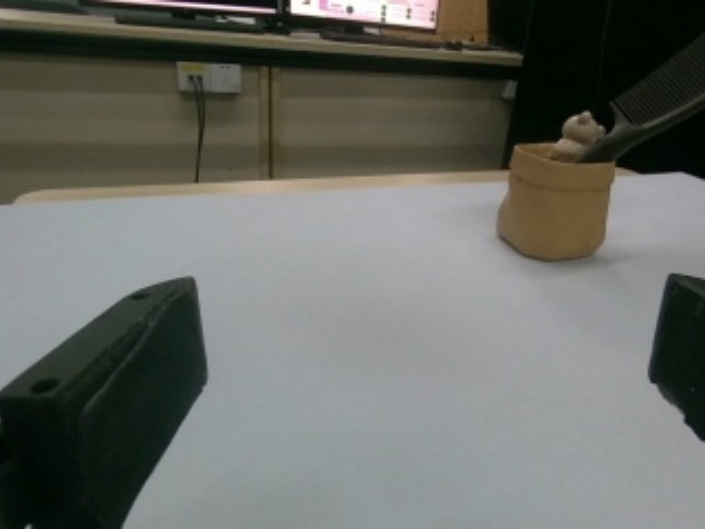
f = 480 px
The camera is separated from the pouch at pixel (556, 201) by 13 inches.
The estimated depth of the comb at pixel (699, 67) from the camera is 12 inches.
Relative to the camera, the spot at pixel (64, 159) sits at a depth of 53 inches.
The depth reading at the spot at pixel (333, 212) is 17 inches.
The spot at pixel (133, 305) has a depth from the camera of 3 inches.
